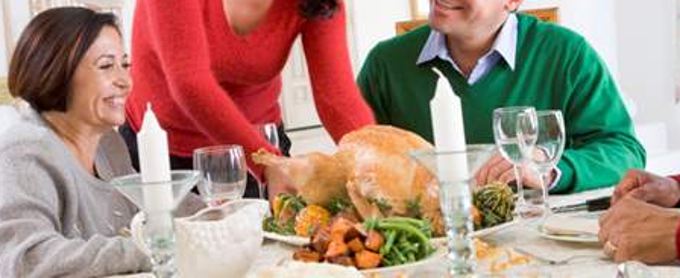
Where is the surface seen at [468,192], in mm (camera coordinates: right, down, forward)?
(145, 60, 1284)

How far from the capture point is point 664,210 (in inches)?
63.9

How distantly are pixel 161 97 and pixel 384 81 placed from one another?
0.59 metres

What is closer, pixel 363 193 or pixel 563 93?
pixel 363 193

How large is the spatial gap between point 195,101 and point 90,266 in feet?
2.40

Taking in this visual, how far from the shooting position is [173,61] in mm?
2500

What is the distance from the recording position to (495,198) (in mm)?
1928

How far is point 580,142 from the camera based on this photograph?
2708mm

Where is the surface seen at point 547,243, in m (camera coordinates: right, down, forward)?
(0.33, 0.17, 1.82)

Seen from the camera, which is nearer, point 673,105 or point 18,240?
point 18,240

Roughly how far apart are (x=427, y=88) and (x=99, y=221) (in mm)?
1024

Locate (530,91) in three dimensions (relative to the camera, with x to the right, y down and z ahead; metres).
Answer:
(0.47, -0.12, 2.81)

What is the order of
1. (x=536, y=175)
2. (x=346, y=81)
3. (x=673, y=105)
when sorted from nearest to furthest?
1. (x=536, y=175)
2. (x=346, y=81)
3. (x=673, y=105)

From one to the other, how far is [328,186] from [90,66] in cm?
67

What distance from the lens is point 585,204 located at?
212 cm

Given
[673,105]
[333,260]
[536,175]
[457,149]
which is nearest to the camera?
[457,149]

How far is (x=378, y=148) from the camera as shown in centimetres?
182

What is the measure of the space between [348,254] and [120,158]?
3.11 feet

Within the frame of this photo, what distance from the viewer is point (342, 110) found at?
8.90ft

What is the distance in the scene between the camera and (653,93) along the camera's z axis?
593cm

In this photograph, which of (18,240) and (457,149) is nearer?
(457,149)

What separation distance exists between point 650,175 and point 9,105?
12.9 ft

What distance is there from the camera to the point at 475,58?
2.86 meters
